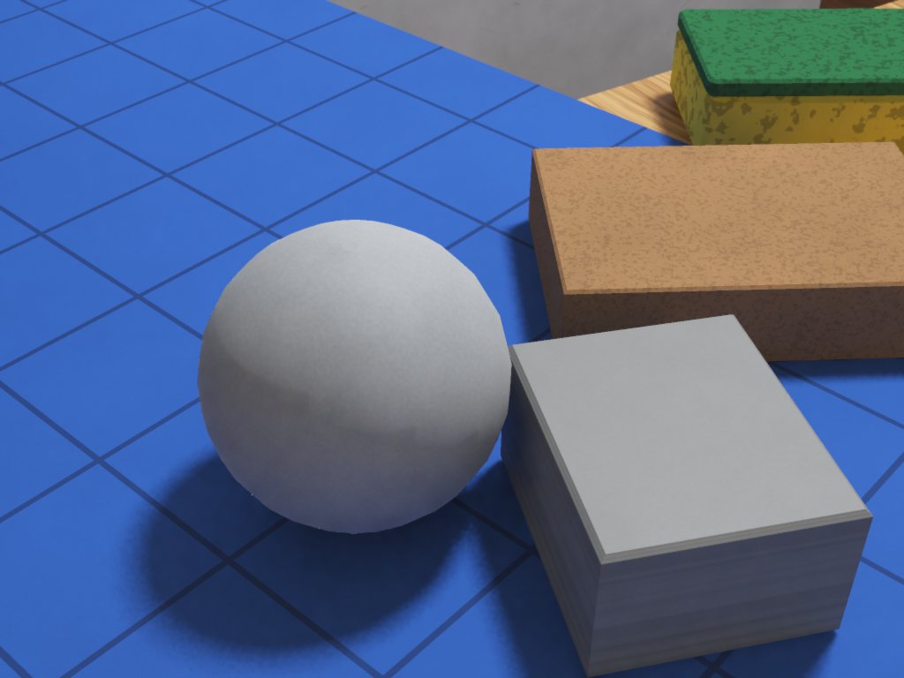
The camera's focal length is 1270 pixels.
How far away does the ball at column 354, row 376 sit from the point where this was shot (m)? Use a full sentence. Along the camera's viewing axis, the ball at column 354, row 376 is 0.239 m out.
What is the depth separation between the block at column 676, row 493 and the spot at pixel column 29, row 29, the farther of the two (m)? Use a full sentence. Along the depth axis, the spot at pixel column 29, row 29 lies beyond the block at column 676, row 493 by 0.247 m.
Depth to the box at column 726, row 243, please. (Unit: m) Use a full sentence. From where the picture was taken, the box at column 726, row 243 is about 0.331 m away.
